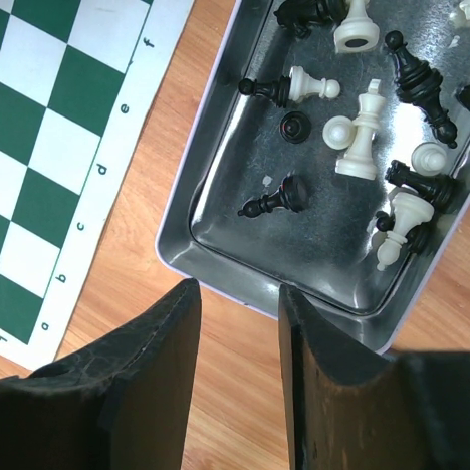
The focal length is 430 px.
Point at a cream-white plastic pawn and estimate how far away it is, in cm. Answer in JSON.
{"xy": [411, 208], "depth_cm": 20.1}
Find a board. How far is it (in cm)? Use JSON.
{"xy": [62, 59], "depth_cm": 23.5}
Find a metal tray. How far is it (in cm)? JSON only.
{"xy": [304, 250], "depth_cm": 23.2}
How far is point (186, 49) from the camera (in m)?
0.223
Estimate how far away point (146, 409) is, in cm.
8.0
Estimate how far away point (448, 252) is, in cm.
22.1
